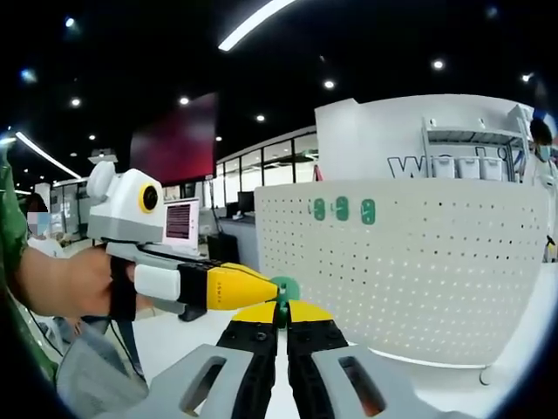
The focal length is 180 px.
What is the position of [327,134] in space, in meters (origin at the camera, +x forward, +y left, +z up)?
(2.647, -0.718, 1.280)

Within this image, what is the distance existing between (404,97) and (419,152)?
0.885 meters

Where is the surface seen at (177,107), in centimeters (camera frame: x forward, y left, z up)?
(61.1, 45.7, 47.5)

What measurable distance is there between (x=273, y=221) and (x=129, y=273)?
39.3 cm

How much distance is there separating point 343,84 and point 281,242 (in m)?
3.114

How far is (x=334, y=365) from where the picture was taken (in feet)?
0.146

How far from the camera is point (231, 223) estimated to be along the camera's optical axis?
2.657 meters

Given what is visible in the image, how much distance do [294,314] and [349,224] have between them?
268mm

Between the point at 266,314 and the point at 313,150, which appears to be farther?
the point at 313,150

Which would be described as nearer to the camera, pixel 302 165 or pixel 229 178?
pixel 302 165

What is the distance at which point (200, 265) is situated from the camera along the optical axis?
0.379 feet

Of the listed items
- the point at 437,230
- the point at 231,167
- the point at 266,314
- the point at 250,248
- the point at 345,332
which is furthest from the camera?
the point at 231,167

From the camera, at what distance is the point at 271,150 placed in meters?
4.491

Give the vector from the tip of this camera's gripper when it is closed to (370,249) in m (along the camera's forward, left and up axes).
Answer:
(0.174, -0.147, -0.004)

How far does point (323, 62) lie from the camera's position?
193.9 centimetres

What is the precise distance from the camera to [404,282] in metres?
0.255

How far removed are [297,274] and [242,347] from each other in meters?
0.391

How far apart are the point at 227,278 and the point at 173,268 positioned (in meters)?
0.037

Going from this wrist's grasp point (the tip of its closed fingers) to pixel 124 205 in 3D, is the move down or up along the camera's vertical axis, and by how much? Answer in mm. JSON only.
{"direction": "up", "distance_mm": 64}

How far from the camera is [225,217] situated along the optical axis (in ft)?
9.780

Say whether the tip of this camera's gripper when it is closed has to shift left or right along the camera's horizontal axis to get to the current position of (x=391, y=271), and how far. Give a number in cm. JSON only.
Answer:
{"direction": "right", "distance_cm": 18.3}

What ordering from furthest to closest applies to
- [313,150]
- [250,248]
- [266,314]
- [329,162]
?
[313,150] > [329,162] > [250,248] > [266,314]

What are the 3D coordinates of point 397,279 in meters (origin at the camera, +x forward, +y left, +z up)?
(0.266, -0.204, -0.112)

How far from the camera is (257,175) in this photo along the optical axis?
491.1cm

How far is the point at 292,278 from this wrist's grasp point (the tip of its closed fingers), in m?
0.337

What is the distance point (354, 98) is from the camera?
2.356 m

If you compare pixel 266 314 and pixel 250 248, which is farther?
pixel 250 248
